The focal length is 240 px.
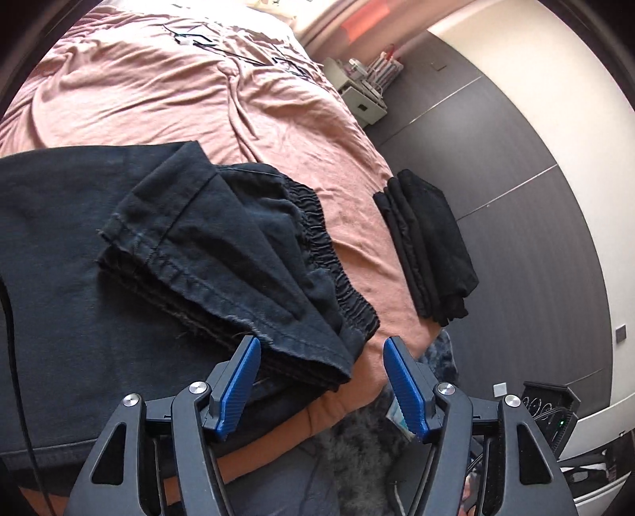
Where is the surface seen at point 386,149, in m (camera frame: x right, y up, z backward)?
(0.448, 0.827, -1.422)

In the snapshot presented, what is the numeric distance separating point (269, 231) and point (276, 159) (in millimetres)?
179

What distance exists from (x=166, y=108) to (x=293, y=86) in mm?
303

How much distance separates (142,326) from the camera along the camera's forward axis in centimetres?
14.5

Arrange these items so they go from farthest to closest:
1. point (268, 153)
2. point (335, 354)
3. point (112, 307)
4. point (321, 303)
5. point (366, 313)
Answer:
point (268, 153)
point (366, 313)
point (321, 303)
point (335, 354)
point (112, 307)

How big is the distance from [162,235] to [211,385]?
0.426ft

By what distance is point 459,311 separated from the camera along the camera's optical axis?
45.9cm

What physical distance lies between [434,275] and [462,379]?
1.243m

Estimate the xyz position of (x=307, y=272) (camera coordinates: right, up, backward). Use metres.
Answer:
(-0.011, 0.002, -0.247)

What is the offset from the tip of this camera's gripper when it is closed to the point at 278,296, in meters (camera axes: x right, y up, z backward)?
(-0.032, 0.017, -0.068)

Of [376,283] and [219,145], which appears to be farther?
[376,283]

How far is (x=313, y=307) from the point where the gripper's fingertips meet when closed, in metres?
0.100

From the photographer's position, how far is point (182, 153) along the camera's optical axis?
181mm

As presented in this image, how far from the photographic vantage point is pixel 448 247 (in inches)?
18.20

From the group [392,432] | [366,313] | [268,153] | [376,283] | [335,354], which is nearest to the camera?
[335,354]

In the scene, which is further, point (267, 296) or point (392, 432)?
point (392, 432)

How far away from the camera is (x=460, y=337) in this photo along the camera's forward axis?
1255 millimetres

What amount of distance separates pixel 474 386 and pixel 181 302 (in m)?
1.638

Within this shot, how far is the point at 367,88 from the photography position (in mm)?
1175

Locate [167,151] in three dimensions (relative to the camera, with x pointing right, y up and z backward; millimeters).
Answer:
(-152, 124, -187)

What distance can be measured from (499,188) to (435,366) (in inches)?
41.03

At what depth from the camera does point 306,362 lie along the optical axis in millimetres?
186

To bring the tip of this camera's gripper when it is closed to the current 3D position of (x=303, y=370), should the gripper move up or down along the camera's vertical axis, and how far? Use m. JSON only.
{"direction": "down", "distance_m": 0.043}

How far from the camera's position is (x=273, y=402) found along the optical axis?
0.182 metres

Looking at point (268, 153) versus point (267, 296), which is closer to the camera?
point (267, 296)

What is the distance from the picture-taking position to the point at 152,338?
147 mm

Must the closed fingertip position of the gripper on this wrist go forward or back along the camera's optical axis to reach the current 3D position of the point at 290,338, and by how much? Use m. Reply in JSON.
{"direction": "forward", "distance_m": 0.056}
